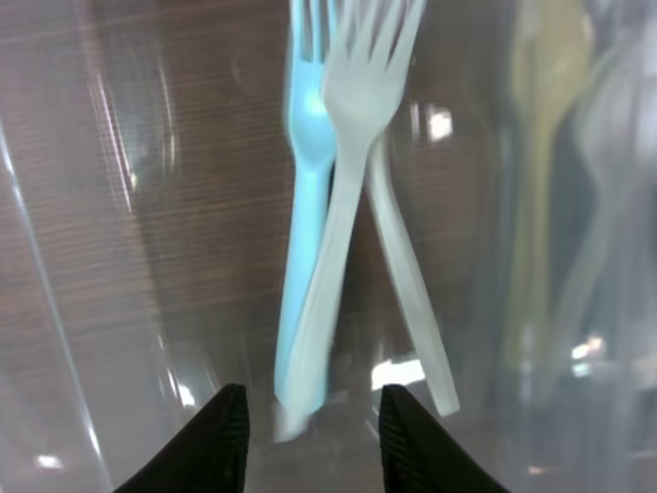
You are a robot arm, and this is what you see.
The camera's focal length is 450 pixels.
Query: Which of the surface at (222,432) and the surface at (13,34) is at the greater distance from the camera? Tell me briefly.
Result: The surface at (13,34).
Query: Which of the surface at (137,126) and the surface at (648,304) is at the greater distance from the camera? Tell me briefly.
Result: The surface at (648,304).
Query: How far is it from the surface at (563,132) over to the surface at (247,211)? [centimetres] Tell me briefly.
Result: Roughly 13.5 centimeters.
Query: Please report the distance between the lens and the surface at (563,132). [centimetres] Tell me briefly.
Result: It's 18.7 centimeters away.
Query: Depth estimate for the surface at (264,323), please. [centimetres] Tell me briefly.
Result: The depth is 18.6 centimeters.
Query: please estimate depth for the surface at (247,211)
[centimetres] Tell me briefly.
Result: Roughly 17.3 centimeters.
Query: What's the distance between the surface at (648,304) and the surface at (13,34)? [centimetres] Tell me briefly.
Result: roughly 29.0 centimeters
